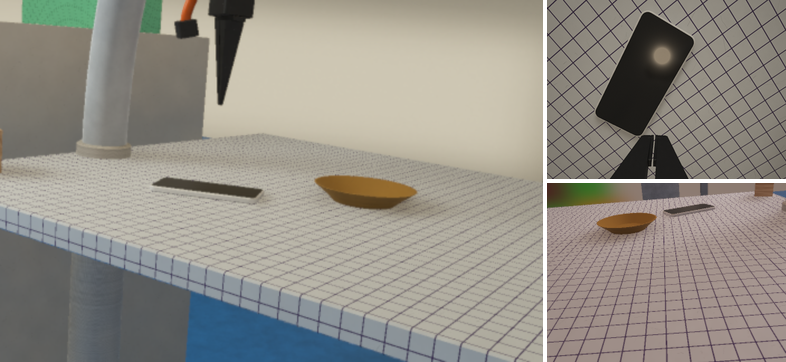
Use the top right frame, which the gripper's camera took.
How far is the phone seen at (644, 73) from where the picture was taken? Report lengths in centimetres. -> around 19.9 cm
How far is the spot at pixel (724, 165) from where the picture was taken? Report lengths in centimetres. -> around 23.9 cm
How far is the spot at pixel (626, 148) from where the picture was taken? Report lengths in centimetres. -> around 23.2 cm
How far is the spot at pixel (608, 35) from where the picture was taken? Report lengths in centimetres. -> around 19.6 cm
How far is the spot at pixel (682, 36) from where the picture was taken? Report lengths in centimetres. -> around 18.8 cm
How far is the spot at pixel (568, 23) from where the picture was taken? Report lengths in centimetres. -> around 19.3 cm
